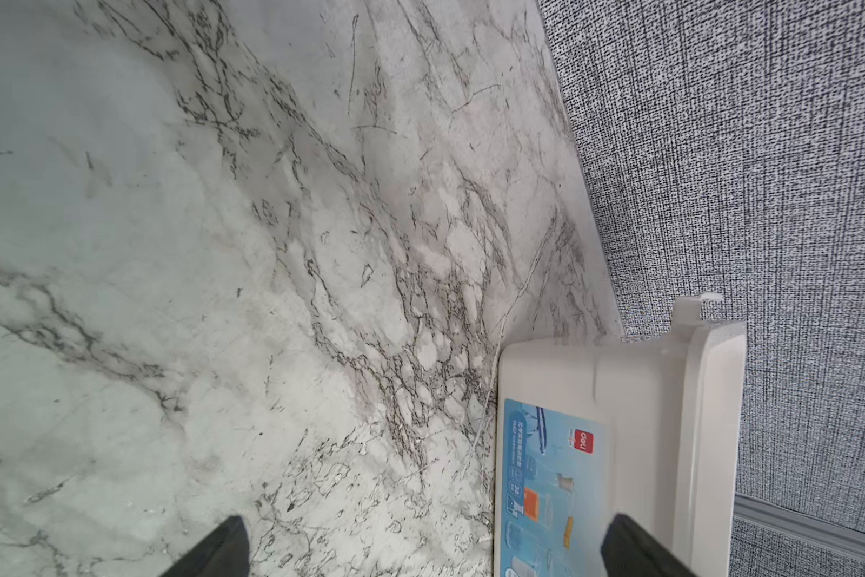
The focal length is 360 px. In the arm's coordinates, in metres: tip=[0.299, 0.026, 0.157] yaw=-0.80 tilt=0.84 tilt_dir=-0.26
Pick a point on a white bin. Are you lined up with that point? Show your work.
White bin: at (617, 421)
Where the gripper would land if it went straight down: (233, 413)
Offset right in the image ≈ 0.227 m
Offset up in the image ≈ -0.026 m
Image right, in the arm's axes = (cos(yaw), sin(yaw)) = (cos(-0.80), sin(-0.80)) = (0.697, -0.717)
Image up, in the arm's axes = (-sin(yaw), cos(yaw)) = (0.717, 0.697)
Move = offset right × image right + offset up × image up = 0.227 × (0.697, -0.717) + (-0.026) × (0.717, 0.697) = (0.140, -0.181) m
Goal = tip + move = (0.299, 0.026) + (0.140, -0.181) = (0.439, -0.155) m
Distance to move = √(0.140² + (-0.181)²) = 0.229 m
Lined up (within 0.02 m)? 0.229 ≥ 0.02, so no
